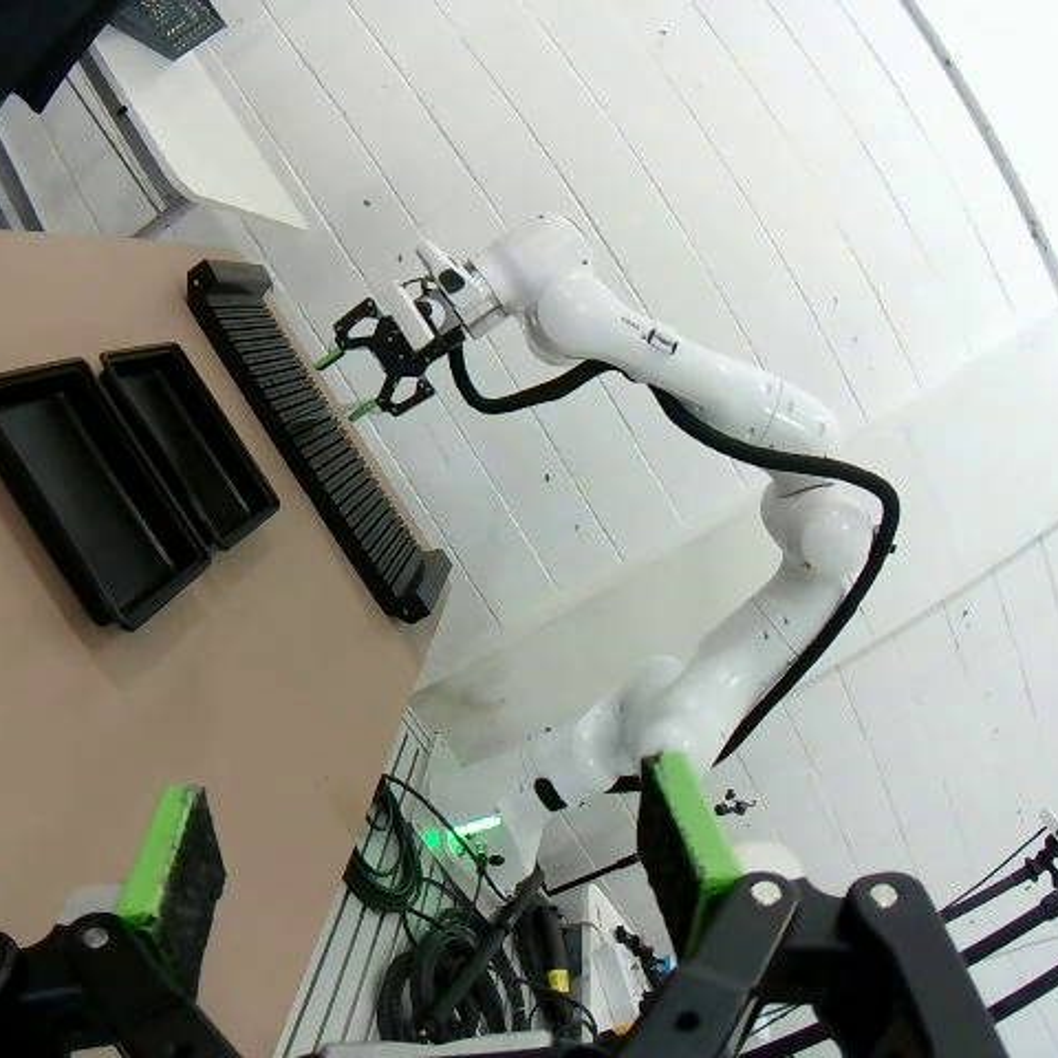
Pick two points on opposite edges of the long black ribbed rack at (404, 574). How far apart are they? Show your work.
Physical span ~ 47.5 cm
Opposite edges: (208, 260), (431, 612)
Apparent span = sqrt((431 - 208)**2 + (612 - 260)**2) = 417 px
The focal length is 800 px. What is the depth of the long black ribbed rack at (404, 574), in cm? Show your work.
Depth = focal length * physical span / apparent span = 800 * 47.5 / 417 = 91.1 cm
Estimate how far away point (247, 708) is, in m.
0.578
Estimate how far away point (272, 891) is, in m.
0.489
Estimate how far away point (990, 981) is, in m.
2.133
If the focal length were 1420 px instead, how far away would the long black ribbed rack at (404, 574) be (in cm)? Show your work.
Depth = focal length * physical span / apparent span = 1420 * 47.5 / 417 = 161.8 cm
